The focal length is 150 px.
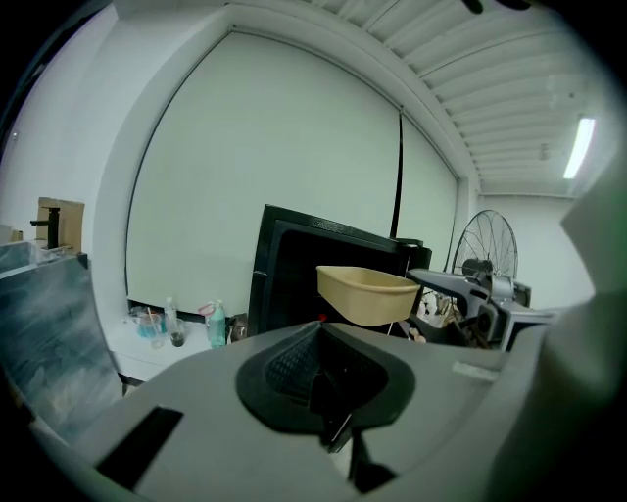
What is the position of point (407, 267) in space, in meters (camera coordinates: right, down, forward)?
(0.248, 0.045, 0.360)

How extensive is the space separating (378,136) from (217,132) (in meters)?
1.164

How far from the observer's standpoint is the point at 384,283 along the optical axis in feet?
0.790

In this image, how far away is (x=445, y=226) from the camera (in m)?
1.640

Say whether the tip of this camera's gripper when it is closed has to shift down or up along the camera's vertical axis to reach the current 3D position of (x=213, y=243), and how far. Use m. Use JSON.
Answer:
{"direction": "up", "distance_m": 0.088}

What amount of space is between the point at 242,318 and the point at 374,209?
3.640 ft

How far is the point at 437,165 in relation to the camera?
1.462 m

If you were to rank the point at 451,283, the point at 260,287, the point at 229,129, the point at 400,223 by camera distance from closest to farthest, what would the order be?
the point at 451,283
the point at 260,287
the point at 229,129
the point at 400,223

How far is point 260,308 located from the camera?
230 mm

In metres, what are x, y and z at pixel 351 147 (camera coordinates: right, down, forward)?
(0.250, -0.716, 0.890)

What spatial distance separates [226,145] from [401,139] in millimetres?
1473

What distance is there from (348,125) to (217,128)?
2.802ft

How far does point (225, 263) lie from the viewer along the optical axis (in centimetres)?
68.3

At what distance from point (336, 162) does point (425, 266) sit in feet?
2.686

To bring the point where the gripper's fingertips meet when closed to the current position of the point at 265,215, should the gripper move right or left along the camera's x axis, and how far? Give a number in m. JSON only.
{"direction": "left", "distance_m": 0.084}

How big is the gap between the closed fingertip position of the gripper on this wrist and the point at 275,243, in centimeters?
15.3

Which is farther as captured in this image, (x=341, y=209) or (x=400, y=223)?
(x=400, y=223)

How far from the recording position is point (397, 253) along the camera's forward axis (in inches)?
13.82

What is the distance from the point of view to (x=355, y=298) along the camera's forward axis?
16.5 centimetres

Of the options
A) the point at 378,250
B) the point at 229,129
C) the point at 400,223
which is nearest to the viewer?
the point at 378,250

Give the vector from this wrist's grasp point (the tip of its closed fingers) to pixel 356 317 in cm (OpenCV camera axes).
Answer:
(4.2, 2.7, 5.7)

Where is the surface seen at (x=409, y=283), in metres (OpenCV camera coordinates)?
(0.134, 0.048, 0.189)

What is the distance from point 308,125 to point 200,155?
63.7cm

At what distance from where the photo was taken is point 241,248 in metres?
0.706

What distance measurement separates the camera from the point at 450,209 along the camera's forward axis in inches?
67.01

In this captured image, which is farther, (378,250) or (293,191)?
(293,191)

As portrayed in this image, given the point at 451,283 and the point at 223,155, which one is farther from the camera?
the point at 223,155
